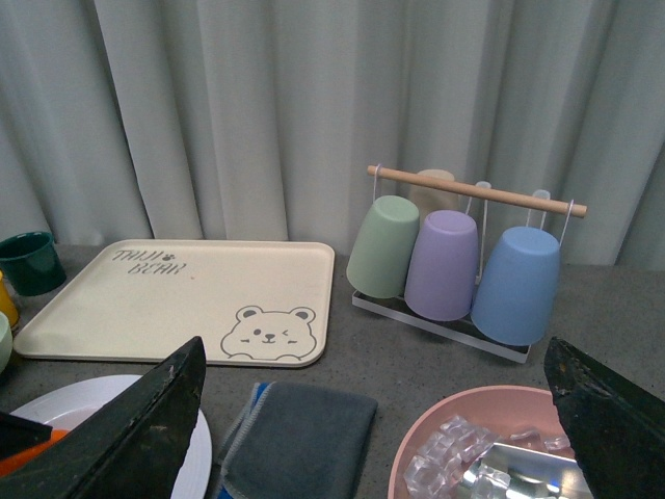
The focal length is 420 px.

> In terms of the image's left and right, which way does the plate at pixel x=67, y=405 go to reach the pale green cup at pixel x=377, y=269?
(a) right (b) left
(a)
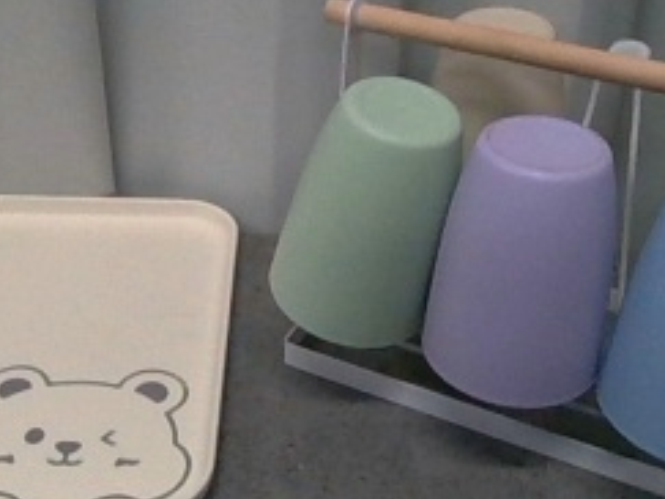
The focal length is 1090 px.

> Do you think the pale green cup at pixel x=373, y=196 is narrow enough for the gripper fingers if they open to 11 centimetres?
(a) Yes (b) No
(a)
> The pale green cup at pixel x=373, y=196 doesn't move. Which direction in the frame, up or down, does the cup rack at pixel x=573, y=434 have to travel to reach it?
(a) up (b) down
(a)
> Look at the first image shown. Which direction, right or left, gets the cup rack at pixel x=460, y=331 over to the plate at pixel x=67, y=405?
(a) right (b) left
(b)
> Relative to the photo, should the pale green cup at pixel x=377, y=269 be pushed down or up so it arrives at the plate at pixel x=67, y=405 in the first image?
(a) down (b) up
(a)
